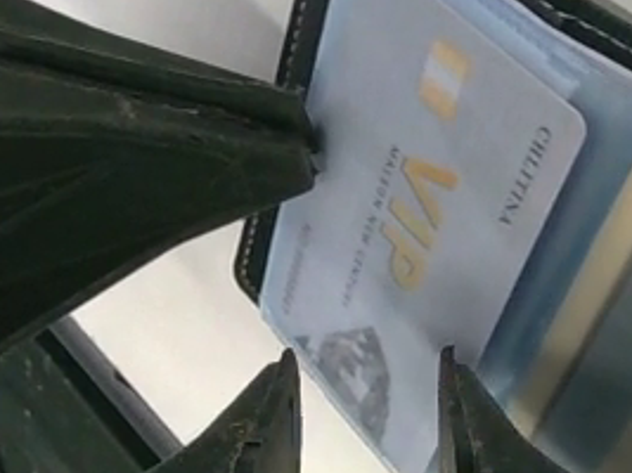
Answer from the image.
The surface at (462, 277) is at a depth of 6.0 inches.
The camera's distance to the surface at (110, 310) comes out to 11.3 inches.
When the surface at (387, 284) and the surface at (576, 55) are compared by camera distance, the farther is the surface at (387, 284).
